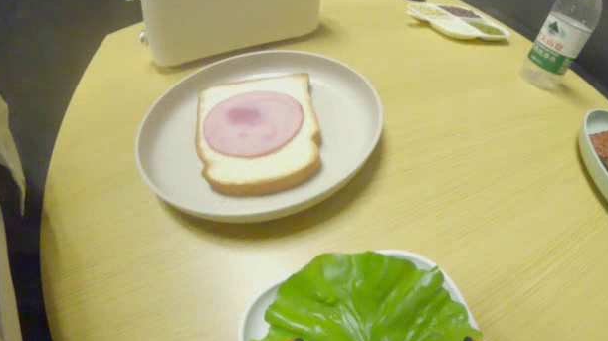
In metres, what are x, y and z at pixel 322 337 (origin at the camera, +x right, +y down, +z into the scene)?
(0.005, 0.091, 0.138)

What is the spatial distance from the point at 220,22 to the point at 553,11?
40.2 cm

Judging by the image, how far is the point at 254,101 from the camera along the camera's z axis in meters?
0.276

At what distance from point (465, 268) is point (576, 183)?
179 millimetres

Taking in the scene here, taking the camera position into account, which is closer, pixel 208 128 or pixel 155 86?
pixel 208 128

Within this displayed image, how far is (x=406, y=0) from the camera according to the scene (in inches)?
22.66

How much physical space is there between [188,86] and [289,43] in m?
0.168

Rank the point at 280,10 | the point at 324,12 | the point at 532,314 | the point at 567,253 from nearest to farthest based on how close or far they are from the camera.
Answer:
the point at 532,314 < the point at 567,253 < the point at 280,10 < the point at 324,12

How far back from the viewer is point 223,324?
0.593 feet

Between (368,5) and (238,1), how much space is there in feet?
1.040

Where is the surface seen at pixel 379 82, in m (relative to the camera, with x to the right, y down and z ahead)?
(0.079, -0.118, 0.354)

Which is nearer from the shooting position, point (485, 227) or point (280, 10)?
point (485, 227)

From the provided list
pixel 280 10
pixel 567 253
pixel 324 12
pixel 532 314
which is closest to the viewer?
pixel 532 314

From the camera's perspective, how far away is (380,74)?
0.364 metres

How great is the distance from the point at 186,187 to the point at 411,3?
1.739 feet

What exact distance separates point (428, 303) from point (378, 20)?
0.500 m

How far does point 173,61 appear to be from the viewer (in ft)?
1.164

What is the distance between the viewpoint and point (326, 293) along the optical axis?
151 millimetres

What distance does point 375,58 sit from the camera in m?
0.391

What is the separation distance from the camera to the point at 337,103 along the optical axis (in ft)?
0.965

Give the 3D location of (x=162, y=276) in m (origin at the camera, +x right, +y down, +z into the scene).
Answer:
(-0.105, 0.078, 0.206)

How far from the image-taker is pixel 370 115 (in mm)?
267

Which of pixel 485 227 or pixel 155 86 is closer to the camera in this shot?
pixel 485 227
